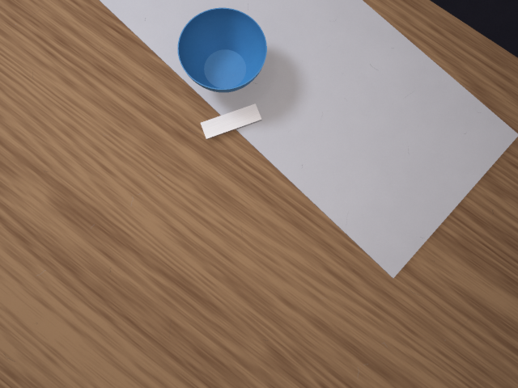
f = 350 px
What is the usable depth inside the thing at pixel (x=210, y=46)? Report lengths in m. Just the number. 0.045
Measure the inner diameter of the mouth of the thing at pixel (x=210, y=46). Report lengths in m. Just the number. 0.095
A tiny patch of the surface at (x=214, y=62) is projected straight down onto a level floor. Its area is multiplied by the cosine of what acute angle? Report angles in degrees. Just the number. 0
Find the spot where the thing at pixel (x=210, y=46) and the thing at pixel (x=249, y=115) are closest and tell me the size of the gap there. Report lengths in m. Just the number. 0.023
